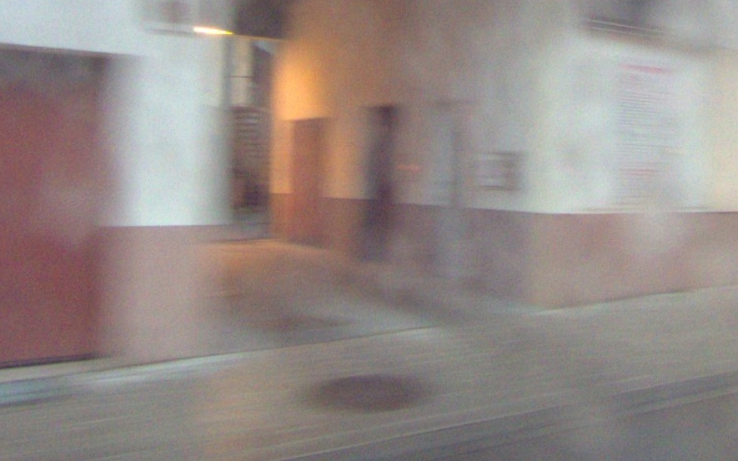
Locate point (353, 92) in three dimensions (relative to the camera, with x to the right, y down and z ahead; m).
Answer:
(-0.21, -1.89, 11.64)

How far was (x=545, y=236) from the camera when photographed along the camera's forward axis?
8.03 metres

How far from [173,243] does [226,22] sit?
785cm

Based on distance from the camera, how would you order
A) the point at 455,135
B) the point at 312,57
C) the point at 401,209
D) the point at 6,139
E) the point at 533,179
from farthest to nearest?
1. the point at 312,57
2. the point at 401,209
3. the point at 455,135
4. the point at 533,179
5. the point at 6,139

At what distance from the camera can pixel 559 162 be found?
8.00m

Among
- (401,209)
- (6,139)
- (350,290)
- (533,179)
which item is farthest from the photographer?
(401,209)

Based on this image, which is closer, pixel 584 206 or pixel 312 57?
pixel 584 206

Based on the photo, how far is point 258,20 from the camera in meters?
13.5

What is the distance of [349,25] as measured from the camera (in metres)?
11.7

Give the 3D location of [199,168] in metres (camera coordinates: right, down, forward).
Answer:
(-1.25, -0.45, 6.29)

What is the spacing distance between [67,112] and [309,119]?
6.96 meters

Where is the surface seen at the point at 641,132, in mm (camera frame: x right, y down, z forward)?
(2969, -1021, 8640)

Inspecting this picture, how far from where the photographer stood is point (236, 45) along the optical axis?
25.3 m

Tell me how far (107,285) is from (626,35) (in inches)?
222

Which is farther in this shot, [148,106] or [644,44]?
[644,44]

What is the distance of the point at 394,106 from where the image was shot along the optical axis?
10.8 meters

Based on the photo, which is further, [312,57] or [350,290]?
[312,57]

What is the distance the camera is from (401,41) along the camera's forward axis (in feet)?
34.2

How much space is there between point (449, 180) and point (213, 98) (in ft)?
13.7

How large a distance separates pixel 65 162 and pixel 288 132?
7.71 meters

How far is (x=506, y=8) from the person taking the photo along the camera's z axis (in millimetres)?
8449

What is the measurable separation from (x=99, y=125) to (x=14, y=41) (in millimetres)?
805

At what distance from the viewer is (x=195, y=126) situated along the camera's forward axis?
623 cm
